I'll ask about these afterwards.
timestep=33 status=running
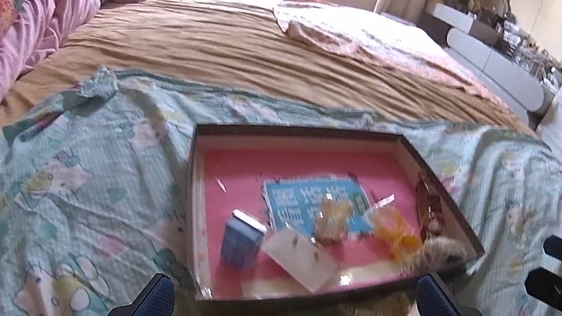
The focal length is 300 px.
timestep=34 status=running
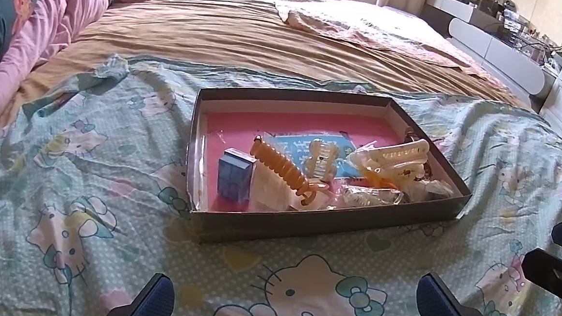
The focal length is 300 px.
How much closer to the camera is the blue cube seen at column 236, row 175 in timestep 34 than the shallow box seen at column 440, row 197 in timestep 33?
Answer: 8.8 cm.
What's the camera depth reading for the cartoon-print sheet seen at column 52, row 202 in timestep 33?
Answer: 25.8 cm.
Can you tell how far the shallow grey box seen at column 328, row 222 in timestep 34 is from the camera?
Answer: 26.1 cm.
